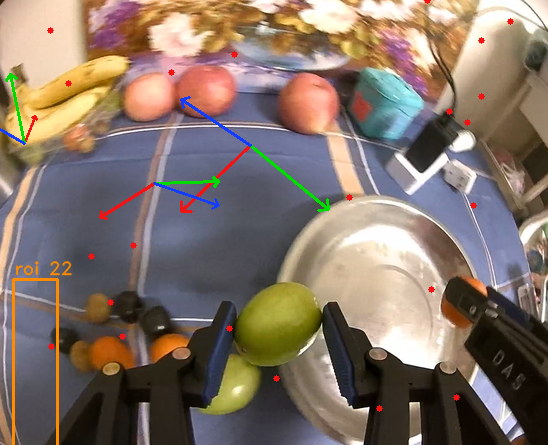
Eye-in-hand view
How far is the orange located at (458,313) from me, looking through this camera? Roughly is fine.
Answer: 120 mm.
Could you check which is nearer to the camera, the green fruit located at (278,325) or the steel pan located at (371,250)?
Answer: The green fruit.
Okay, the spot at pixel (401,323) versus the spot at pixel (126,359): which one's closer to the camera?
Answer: The spot at pixel (126,359).
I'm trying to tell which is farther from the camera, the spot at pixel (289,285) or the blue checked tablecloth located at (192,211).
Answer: The blue checked tablecloth located at (192,211).
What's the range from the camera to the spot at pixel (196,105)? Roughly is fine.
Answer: 258 mm.
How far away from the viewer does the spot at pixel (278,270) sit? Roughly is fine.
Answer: 203 mm.
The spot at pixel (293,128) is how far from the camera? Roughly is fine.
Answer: 280 mm.
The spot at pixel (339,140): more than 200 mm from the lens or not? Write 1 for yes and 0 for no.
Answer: 1
